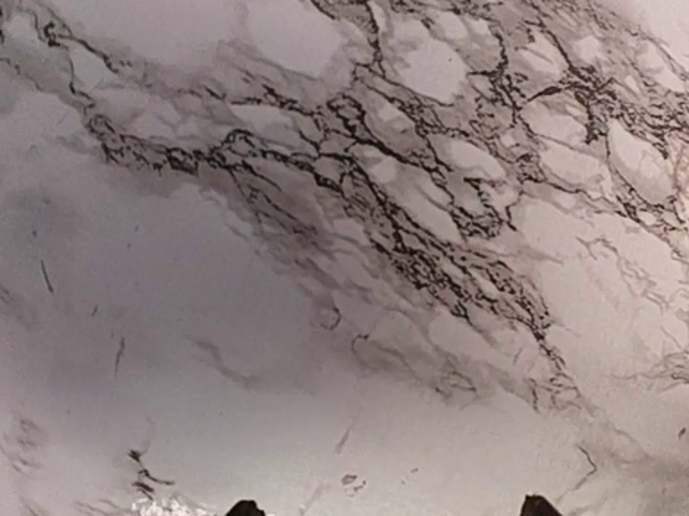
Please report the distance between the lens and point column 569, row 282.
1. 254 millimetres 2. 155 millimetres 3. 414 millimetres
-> 2.
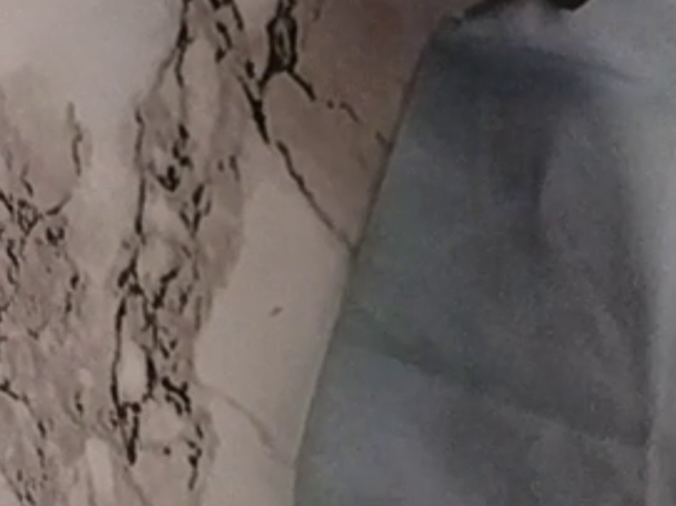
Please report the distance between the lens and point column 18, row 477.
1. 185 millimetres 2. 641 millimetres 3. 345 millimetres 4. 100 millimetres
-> 4.
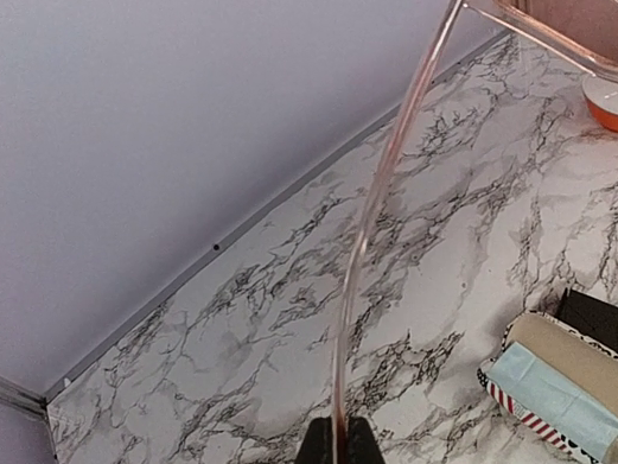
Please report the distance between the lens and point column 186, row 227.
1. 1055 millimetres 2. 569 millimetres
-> 2.
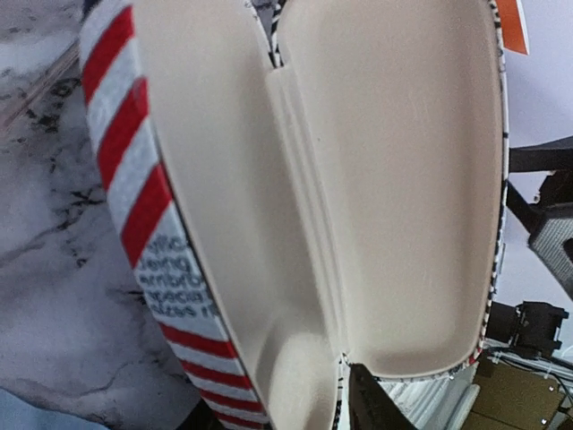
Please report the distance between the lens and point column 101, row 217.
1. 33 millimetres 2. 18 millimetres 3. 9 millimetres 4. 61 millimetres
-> 4.
